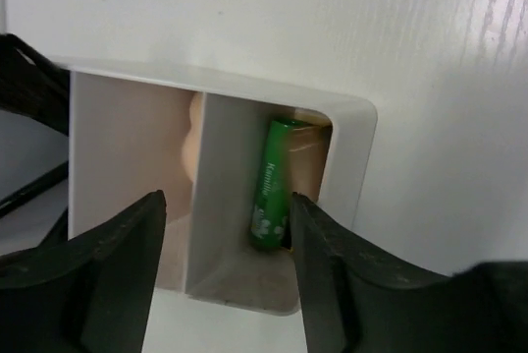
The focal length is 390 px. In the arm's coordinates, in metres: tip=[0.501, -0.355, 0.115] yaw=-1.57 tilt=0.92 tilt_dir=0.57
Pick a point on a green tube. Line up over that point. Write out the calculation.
Green tube: pixel (272, 201)
Spot straight below the gripper: (286, 179)
Error right in the picture ≈ -0.008 m
Error up in the picture ≈ -0.012 m
Picture right, in the arm's axes = (cos(yaw), sin(yaw)) = (cos(-1.57), sin(-1.57)) = (0.001, -1.000)
Picture up, in the arm's axes = (-sin(yaw), cos(yaw)) = (1.000, 0.001)
Move = error right × picture right + error up × picture up = -0.008 × (0.001, -1.000) + (-0.012) × (1.000, 0.001) = (-0.012, 0.008) m
Goal = tip + move = (0.501, -0.355) + (-0.012, 0.008) = (0.489, -0.347) m
Distance to move = √((-0.012)² + 0.008²) = 0.014 m
Lined up already (within 0.02 m)? 0.014 < 0.02, so yes
